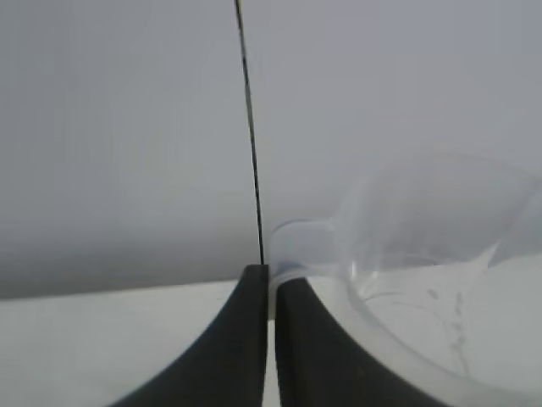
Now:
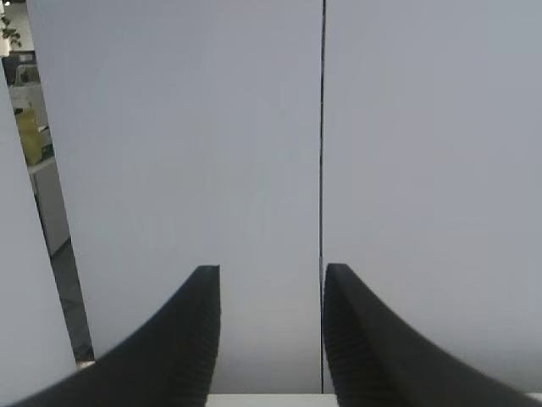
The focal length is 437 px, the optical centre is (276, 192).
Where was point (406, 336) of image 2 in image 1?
on the gripper
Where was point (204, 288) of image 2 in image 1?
on the gripper
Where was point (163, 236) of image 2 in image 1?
out of view
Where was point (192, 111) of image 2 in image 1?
out of view
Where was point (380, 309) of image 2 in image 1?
on the gripper
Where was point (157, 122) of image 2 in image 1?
out of view
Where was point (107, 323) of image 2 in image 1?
out of view
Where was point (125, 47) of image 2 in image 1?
out of view
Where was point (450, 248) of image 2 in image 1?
[421, 58]
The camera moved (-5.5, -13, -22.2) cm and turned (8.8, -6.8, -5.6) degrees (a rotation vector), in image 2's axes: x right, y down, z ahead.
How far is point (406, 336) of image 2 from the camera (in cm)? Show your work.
In image 1: it moves with the camera, so can't triangulate
Depth ≈ 8.4 cm
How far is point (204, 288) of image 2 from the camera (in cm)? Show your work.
In image 1: it moves with the camera, so can't triangulate
Depth ≈ 10.3 cm
